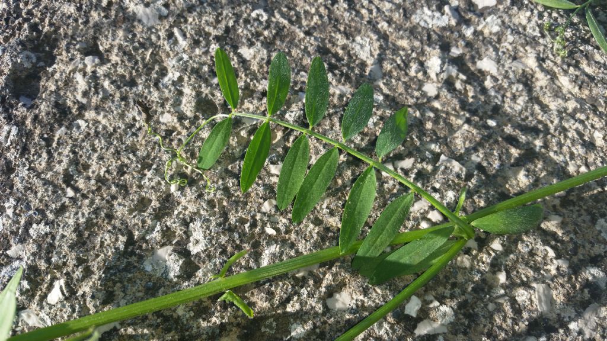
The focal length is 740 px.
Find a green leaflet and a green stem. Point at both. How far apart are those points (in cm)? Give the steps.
Green leaflet: at (357, 208), depth ≈ 16.5 cm
Green stem: at (375, 165), depth ≈ 16.8 cm
Difference in the image plane ≈ 1.0 cm
Depth difference = 16.8 − 16.5 = 0.3 cm
Straight-line distance = √(difference in the image plane² + depth difference²) = √(1.0² + 0.3²) = 1.0 cm
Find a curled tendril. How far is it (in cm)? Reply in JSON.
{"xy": [180, 160], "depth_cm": 17.9}
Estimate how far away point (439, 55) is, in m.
0.198
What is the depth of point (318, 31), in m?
0.200
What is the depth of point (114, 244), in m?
0.169
